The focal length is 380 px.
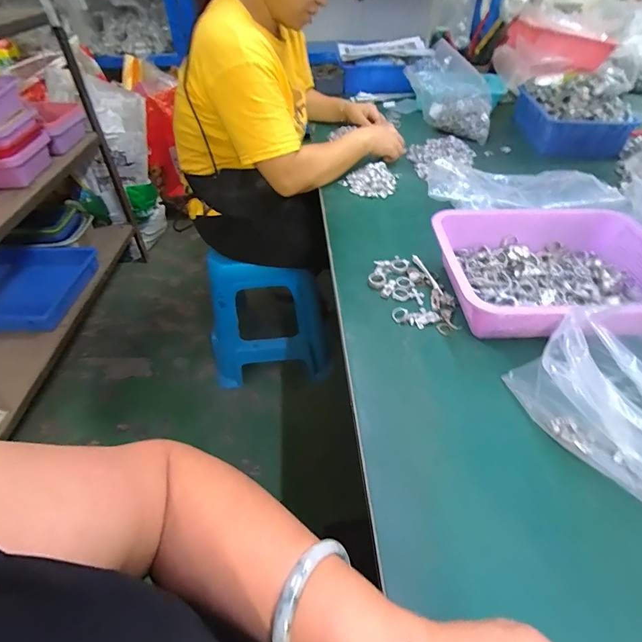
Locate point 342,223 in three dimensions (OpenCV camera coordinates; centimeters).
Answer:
(4.0, -17.9, 68.5)

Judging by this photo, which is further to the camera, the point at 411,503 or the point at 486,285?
the point at 486,285

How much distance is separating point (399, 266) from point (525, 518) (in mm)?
356

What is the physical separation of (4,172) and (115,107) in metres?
0.562

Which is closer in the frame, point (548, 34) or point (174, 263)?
point (548, 34)

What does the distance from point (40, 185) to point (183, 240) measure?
3.019 feet

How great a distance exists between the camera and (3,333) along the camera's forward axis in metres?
1.207

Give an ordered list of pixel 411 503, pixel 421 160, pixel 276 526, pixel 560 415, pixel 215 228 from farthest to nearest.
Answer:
pixel 215 228 > pixel 421 160 > pixel 411 503 > pixel 560 415 > pixel 276 526

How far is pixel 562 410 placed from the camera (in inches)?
15.99

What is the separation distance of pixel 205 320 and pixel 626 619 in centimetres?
140.9

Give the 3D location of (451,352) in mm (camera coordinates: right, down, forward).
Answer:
(167, 39, 482)

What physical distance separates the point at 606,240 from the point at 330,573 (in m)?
0.607

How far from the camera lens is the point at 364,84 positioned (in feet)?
4.096

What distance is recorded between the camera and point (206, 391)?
1.281 meters

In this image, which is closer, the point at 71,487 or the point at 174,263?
the point at 71,487

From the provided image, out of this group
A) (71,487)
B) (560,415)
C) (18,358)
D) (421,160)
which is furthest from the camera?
(18,358)

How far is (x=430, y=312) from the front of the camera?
518mm

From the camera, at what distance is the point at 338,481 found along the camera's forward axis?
3.748ft

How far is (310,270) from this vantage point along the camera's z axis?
105.2 cm

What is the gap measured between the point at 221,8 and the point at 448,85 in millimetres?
555

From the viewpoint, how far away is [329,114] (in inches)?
40.08

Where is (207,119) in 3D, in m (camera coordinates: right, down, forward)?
(-0.235, -0.416, 0.763)

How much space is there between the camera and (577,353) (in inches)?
13.81
